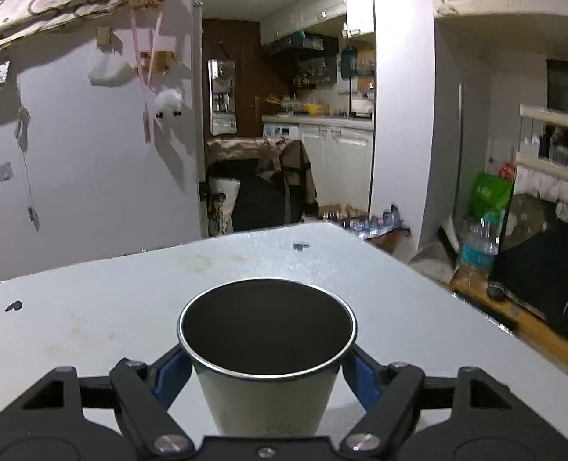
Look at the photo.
(1) Compare the depth of the metal cup @ (267, 358) and the spot at pixel (394, 165). Which is farther?
Solution: the spot at pixel (394, 165)
(2) Compare the depth of the spot at pixel (355, 253) and the spot at pixel (46, 232). Which is farther?
Solution: the spot at pixel (46, 232)
(3) Compare the depth of the spot at pixel (468, 158) and the spot at pixel (451, 351). Which is farther?
Solution: the spot at pixel (468, 158)
(4) Compare the depth of the spot at pixel (38, 394) and the spot at pixel (265, 112). Which is farther?
Solution: the spot at pixel (265, 112)
(5) What is the Euclidean distance between the spot at pixel (468, 158) and the metal cup @ (267, 358)?
Solution: 71.1 in
